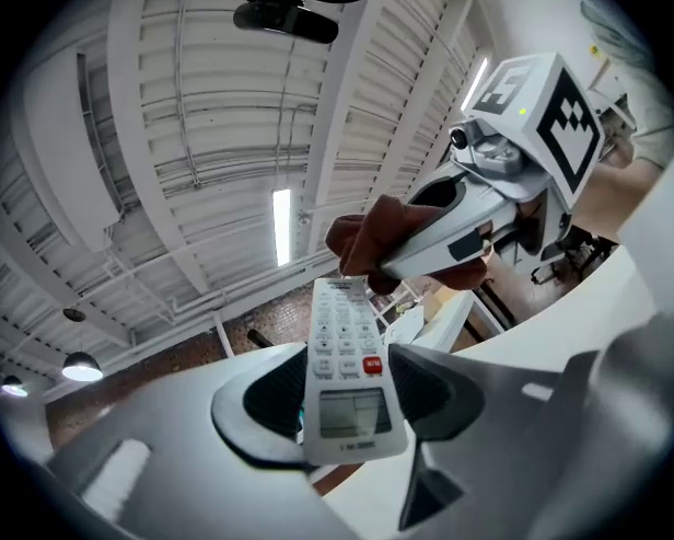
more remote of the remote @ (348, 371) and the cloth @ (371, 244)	The cloth.
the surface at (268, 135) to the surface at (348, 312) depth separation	129.5 cm.
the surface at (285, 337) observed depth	252.5 cm.
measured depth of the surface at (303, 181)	213.6 cm.
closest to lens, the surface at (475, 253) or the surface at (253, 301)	The surface at (475, 253).
